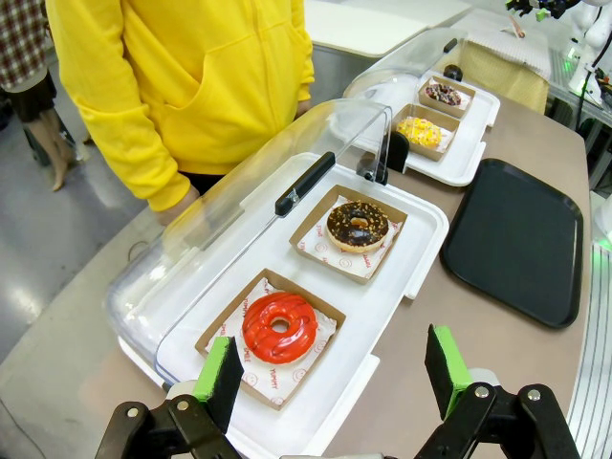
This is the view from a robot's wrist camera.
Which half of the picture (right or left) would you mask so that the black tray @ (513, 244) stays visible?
Left.
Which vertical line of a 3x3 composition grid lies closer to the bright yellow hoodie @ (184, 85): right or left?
Left.
